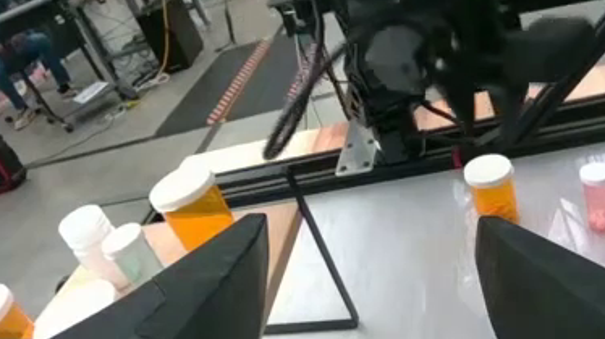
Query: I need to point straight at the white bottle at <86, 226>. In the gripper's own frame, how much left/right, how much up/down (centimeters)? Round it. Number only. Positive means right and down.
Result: -18, 13
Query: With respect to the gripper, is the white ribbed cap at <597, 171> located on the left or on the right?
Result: right
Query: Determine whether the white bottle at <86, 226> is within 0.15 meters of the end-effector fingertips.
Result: no
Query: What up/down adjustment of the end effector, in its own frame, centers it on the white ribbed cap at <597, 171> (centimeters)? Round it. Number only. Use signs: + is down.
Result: 12
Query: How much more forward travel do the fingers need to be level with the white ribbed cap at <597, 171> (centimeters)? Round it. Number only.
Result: 33
